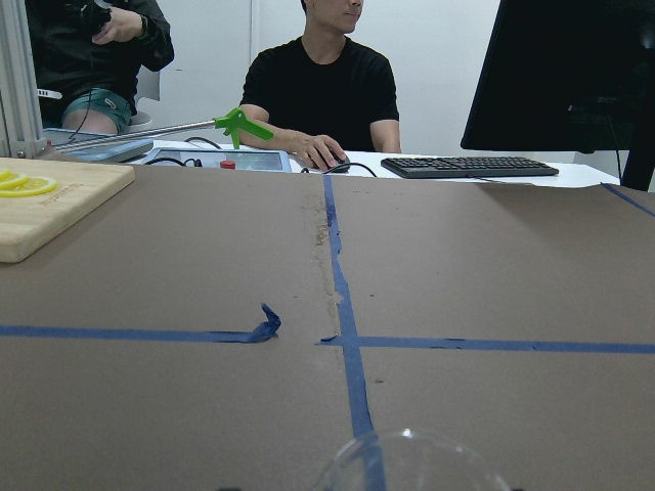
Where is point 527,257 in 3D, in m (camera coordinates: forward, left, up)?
(0.433, -0.182, -0.012)

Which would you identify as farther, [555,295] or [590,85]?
[590,85]

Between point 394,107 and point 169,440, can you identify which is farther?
point 394,107

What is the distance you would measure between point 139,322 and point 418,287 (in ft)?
0.65

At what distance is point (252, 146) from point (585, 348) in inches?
42.68

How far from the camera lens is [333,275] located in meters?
0.37

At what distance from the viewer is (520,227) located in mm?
507

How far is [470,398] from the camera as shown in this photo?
0.25 meters

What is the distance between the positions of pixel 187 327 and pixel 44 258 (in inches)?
6.06

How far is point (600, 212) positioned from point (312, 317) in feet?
1.47

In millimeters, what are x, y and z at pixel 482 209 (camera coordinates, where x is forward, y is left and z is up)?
(561, -182, 41)

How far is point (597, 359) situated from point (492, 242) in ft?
0.61

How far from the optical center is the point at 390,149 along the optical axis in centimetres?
141.7

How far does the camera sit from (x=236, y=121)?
44.03 inches

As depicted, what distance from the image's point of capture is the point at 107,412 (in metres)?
0.22

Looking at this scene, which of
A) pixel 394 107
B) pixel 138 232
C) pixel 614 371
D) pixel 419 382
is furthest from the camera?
pixel 394 107

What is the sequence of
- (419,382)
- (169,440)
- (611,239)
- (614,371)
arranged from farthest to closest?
(611,239), (614,371), (419,382), (169,440)

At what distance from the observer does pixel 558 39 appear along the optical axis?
0.68m

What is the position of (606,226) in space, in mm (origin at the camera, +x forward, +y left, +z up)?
(533, -313, 19)

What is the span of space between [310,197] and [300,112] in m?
0.98

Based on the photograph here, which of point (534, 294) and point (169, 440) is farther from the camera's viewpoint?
point (534, 294)

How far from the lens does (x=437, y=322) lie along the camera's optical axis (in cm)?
31.6

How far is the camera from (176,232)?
427 mm
